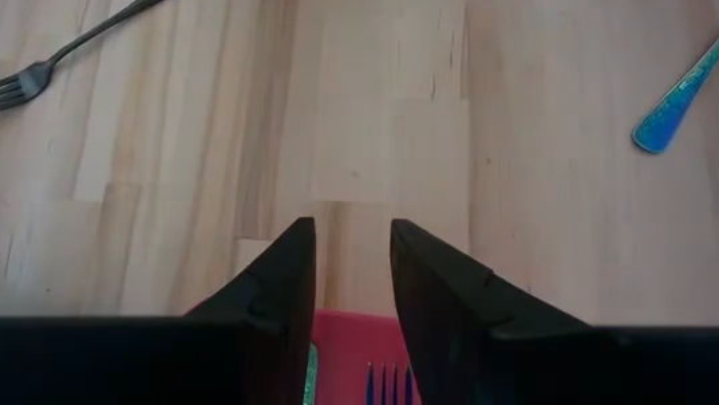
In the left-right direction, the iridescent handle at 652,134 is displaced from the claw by 17.3 centimeters right.
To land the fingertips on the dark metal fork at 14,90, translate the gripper 23.7 centimeters left, 0.2 centimeters up and 21.6 centimeters forward.
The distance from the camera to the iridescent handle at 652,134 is 24.0 centimeters.
